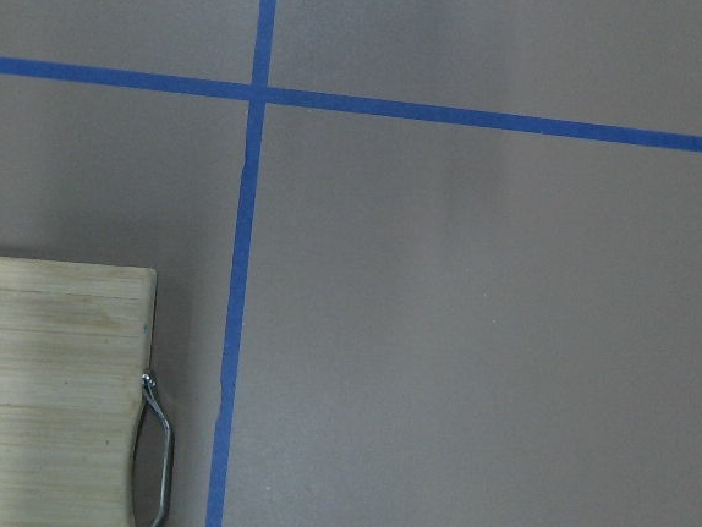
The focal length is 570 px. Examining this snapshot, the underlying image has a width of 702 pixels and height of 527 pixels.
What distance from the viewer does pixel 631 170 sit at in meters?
0.375

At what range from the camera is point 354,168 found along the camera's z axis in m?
0.360

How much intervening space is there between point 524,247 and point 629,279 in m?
0.074

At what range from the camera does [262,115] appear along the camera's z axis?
1.164 ft

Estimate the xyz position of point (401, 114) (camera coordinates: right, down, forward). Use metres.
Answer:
(0.032, -0.096, 0.362)

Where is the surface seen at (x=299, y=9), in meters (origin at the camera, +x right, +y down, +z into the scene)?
(-0.033, -0.162, 0.356)

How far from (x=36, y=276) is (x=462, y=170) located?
0.880ft

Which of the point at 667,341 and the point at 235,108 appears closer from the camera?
the point at 235,108

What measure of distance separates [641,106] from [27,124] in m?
0.393

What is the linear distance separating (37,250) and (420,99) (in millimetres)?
257

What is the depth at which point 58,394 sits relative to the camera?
1.075 ft

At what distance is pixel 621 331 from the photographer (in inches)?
14.79

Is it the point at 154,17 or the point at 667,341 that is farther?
the point at 667,341

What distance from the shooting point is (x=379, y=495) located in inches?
14.27

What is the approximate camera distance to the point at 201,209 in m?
0.352

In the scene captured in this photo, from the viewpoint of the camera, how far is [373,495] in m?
0.362

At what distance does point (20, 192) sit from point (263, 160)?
151 mm

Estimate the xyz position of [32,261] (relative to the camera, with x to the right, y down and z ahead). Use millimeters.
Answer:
(-187, -1, 327)

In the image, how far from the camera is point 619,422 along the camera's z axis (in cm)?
37.6

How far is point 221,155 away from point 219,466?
19.5cm
